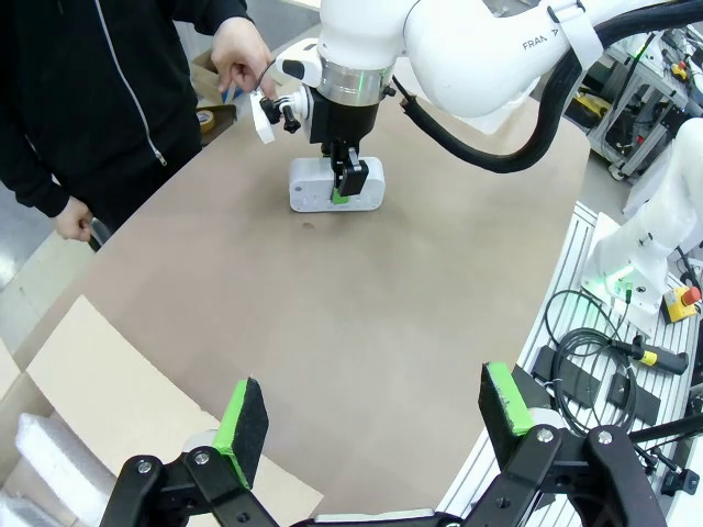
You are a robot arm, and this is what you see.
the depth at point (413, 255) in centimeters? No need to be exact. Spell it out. fifty-seven centimetres
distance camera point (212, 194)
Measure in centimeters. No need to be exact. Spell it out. fifty-nine centimetres
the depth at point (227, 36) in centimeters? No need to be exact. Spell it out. forty-nine centimetres
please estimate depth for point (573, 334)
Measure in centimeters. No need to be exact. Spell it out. sixty-nine centimetres
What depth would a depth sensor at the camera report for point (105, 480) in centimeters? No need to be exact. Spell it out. thirty-six centimetres
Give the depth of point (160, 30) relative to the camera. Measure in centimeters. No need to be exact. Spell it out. fifty-four centimetres
